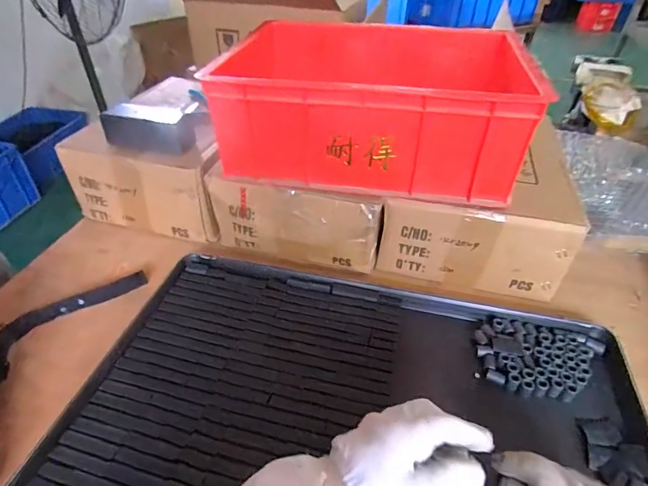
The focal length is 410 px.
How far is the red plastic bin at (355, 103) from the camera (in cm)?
60.8
